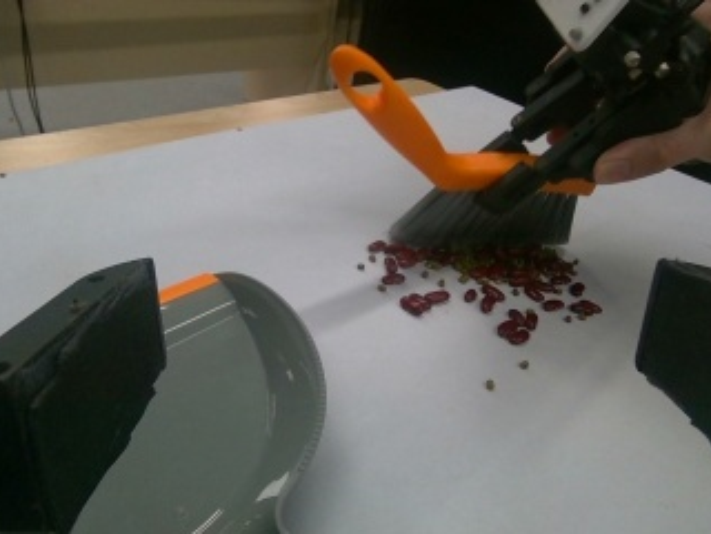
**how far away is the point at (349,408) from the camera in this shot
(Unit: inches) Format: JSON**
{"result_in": 9.0}

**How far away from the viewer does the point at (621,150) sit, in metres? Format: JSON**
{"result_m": 0.253}

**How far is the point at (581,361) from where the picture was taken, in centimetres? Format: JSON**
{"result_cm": 28.0}

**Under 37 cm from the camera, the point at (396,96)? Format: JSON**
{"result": true}

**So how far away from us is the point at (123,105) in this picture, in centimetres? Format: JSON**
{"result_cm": 145.1}

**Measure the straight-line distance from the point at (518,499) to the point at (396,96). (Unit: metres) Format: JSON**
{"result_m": 0.199}

